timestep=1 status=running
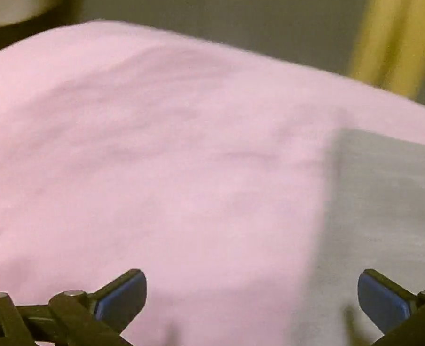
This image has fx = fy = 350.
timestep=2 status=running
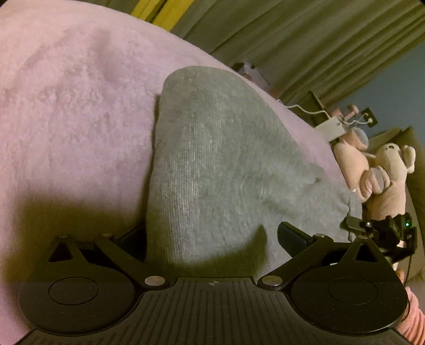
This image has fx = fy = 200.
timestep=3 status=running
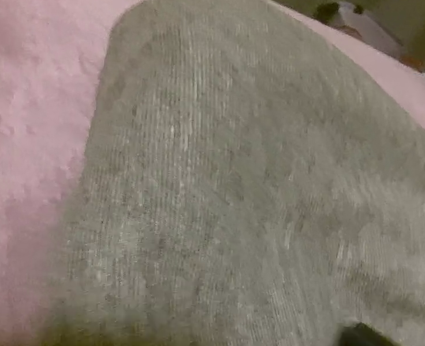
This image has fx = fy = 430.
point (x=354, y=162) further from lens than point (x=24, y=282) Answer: yes
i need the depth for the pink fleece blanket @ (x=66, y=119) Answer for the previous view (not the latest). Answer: 11.0 cm
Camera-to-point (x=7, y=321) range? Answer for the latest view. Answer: 10.9 cm
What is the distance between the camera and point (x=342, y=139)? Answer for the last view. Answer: 15.8 cm
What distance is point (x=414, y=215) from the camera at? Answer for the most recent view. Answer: 17.5 cm
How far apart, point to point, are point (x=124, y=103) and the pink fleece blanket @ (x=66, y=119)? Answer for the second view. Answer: 5.7 cm
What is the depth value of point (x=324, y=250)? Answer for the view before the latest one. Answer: 7.7 cm
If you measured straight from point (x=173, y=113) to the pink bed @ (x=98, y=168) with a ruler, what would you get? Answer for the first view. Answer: 11.2 cm
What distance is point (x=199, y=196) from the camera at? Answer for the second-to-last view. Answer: 10.7 cm
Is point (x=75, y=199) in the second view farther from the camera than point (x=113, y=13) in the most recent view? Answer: no
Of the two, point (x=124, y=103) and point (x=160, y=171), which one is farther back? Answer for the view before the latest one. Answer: point (x=124, y=103)
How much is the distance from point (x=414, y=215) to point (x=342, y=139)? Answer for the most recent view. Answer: 5.3 cm
